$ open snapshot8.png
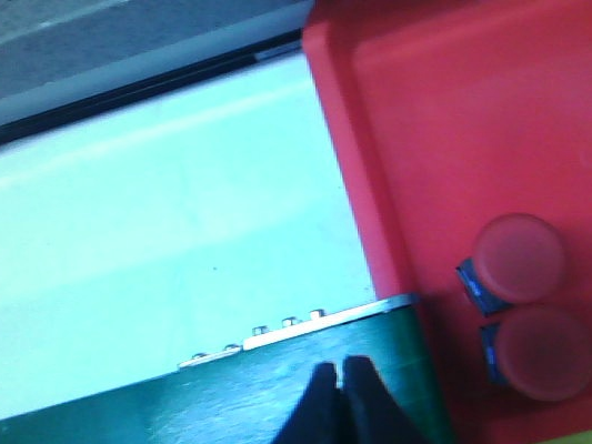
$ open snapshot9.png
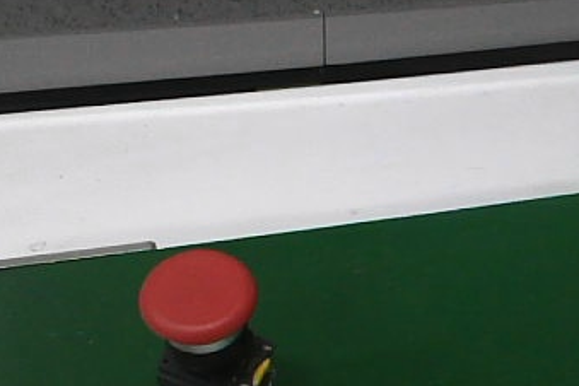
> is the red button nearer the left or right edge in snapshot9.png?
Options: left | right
left
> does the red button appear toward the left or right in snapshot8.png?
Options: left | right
right
